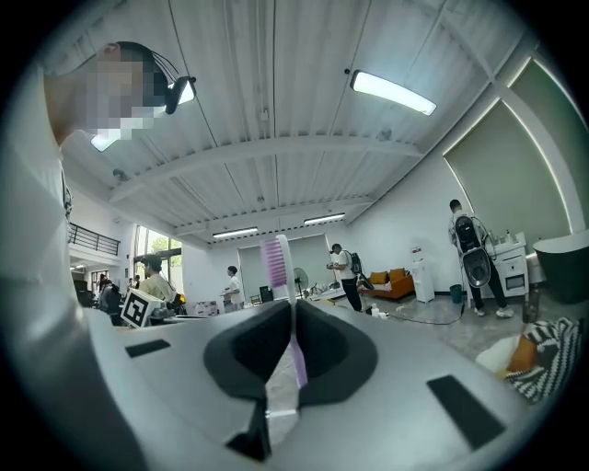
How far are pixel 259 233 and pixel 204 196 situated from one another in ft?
8.011

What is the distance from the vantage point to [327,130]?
142.3 cm

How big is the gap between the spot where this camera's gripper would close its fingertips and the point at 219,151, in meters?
1.732

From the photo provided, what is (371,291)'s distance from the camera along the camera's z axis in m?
3.257

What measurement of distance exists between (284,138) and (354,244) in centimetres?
421.0

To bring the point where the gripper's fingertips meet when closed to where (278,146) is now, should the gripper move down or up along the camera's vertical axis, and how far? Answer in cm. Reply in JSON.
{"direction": "up", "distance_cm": 100.1}

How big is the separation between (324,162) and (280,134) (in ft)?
2.796

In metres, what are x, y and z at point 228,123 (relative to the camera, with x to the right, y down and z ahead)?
(-0.666, -1.086, 1.094)

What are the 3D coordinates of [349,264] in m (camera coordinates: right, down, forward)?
(0.985, 0.583, 2.447)

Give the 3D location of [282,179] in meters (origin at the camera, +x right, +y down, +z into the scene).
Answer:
(-0.210, -0.868, 2.186)

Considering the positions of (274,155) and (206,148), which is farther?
(274,155)

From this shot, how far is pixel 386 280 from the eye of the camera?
10.010ft

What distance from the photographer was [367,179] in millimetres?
2629

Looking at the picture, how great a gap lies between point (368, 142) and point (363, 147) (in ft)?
0.507

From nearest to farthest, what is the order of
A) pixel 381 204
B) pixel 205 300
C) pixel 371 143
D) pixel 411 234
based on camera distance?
pixel 371 143 → pixel 411 234 → pixel 381 204 → pixel 205 300

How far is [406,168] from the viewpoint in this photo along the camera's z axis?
7.006 ft

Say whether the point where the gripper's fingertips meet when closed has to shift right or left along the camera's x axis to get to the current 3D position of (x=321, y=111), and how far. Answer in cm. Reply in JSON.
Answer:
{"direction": "right", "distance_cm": 27.9}

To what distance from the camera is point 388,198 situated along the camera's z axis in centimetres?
294.5

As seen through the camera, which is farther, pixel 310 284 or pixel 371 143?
pixel 310 284

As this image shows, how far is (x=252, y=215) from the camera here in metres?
2.963

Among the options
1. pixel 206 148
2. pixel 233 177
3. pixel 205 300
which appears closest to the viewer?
pixel 206 148

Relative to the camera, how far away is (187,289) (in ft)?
12.594

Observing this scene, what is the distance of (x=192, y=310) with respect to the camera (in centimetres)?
367.2

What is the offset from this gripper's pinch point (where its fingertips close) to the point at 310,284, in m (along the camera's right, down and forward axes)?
(0.483, 1.621, 4.223)

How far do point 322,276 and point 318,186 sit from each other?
2986 mm

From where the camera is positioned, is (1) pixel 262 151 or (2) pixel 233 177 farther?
(2) pixel 233 177

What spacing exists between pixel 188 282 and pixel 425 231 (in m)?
6.634
